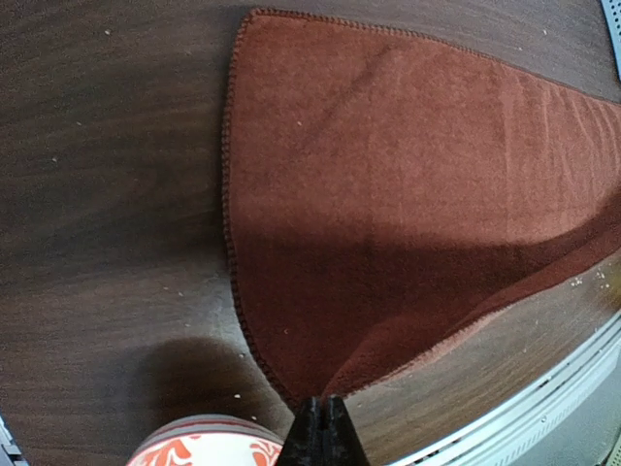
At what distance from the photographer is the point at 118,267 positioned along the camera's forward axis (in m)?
0.168

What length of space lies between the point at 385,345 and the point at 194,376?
0.130 metres

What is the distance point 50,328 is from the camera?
155 mm

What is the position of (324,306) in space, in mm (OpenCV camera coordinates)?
(4, 40, 204)

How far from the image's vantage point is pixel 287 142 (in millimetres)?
192

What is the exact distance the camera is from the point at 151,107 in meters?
0.164

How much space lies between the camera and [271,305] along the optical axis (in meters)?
0.193

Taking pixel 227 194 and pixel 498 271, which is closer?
pixel 227 194

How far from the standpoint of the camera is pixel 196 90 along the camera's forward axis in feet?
0.564

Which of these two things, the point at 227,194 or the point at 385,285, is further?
the point at 385,285

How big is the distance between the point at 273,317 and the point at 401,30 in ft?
0.746

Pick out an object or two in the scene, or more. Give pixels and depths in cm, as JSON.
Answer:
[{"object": "cloth", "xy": [408, 215], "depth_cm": 22.3}]

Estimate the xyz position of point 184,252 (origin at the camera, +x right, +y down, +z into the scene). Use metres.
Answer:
(-0.078, 0.006, 0.180)

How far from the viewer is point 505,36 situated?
0.805 feet

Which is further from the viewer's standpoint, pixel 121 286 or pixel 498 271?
pixel 498 271

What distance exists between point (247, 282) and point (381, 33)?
7.80 inches

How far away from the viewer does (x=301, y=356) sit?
19.3cm

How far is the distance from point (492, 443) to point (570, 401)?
18.8 cm
